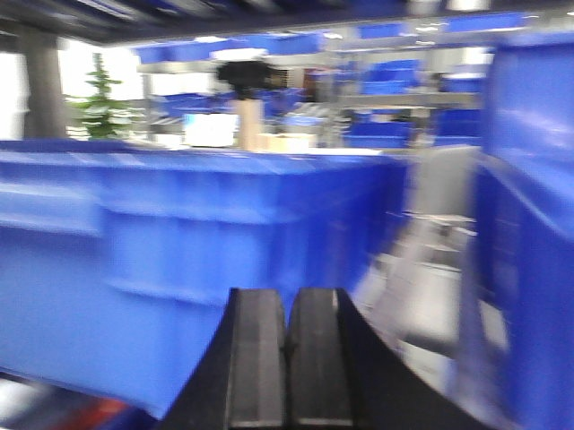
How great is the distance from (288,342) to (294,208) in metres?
0.188

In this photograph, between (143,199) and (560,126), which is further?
(560,126)

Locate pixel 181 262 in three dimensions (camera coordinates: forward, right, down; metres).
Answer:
(0.267, -0.062, 0.037)

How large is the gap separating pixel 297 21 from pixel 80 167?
844 mm

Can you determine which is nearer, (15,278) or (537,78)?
(15,278)

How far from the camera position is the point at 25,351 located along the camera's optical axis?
32.0cm

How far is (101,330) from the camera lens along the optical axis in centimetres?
29.3

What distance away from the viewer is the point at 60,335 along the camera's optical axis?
306 millimetres

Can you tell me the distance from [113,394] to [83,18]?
1.020 m

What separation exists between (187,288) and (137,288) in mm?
34

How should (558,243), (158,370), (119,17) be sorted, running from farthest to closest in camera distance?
(119,17)
(158,370)
(558,243)

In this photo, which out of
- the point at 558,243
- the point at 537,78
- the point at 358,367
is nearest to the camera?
the point at 358,367

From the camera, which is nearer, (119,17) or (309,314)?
(309,314)

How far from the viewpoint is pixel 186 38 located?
109.8cm

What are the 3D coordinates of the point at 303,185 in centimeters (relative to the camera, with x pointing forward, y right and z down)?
(28.7, 1.2, -1.0)

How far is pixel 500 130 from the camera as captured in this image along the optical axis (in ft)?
1.864

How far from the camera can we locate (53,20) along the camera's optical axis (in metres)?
1.040

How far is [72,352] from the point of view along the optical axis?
1.001 ft

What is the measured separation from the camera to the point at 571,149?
538mm

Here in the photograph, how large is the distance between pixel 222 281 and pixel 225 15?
945 mm

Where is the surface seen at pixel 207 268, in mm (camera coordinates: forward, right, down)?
(265, -46, 40)

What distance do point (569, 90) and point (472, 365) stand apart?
35.2 cm

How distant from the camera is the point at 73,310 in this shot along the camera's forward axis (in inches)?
11.74
